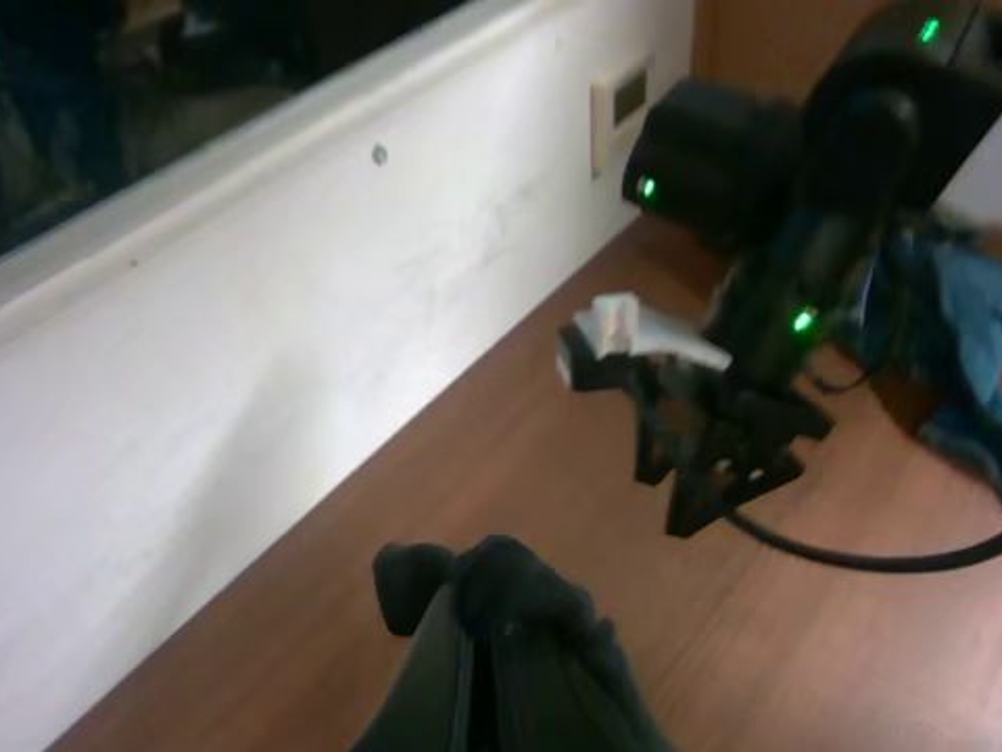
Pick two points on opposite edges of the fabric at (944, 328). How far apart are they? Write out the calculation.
Actual size ≈ 26.2 cm
Edge pixels: (937, 234), (956, 463)
Apparent size = √((956 − 937)² + (463 − 234)²) = 230 px
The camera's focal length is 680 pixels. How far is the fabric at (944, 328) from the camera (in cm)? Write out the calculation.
Distance = focal length × actual size / apparent size = 680 × 26.2 / 230 = 77.5 cm
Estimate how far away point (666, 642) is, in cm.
61.8
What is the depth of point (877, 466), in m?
0.71
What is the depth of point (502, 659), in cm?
7.1
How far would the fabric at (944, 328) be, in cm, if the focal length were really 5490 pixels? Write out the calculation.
Distance = focal length × actual size / apparent size = 5490 × 26.2 / 230 = 625.4 cm
